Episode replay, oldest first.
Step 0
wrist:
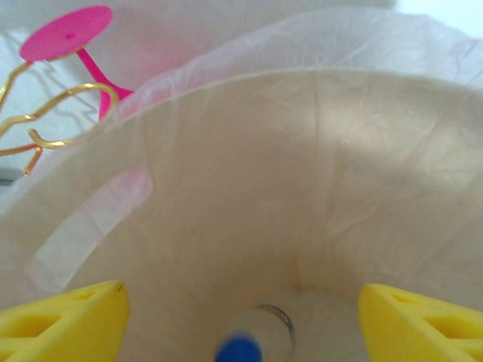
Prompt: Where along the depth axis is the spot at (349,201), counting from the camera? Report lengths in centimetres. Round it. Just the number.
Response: 21

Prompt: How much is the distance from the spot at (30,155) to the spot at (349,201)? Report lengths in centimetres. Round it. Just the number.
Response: 57

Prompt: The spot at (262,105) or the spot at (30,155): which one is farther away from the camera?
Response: spot at (30,155)

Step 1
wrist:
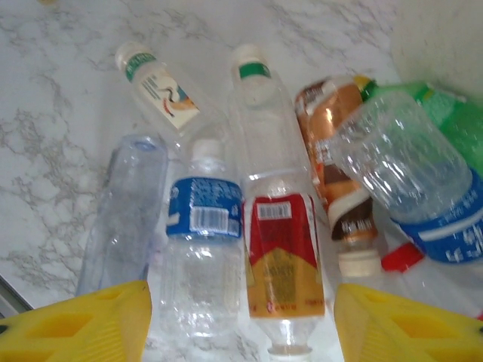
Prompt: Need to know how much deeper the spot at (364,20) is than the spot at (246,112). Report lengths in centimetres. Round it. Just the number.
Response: 8

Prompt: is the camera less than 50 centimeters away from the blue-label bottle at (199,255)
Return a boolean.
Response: True

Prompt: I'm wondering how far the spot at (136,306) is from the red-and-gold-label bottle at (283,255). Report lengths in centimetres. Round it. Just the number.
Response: 14

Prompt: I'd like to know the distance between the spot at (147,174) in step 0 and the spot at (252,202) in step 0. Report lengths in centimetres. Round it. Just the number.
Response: 8

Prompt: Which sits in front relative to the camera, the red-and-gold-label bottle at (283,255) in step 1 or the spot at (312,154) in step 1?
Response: red-and-gold-label bottle at (283,255) in step 1

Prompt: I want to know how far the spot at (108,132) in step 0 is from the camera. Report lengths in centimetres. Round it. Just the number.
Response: 15

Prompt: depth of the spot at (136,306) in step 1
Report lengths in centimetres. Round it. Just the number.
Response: 8

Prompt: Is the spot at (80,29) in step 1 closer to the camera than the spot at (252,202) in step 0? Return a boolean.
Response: False

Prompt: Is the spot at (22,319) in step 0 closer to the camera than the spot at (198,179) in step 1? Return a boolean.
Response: True

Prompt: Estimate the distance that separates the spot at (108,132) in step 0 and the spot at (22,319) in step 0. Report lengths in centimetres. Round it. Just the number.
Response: 10

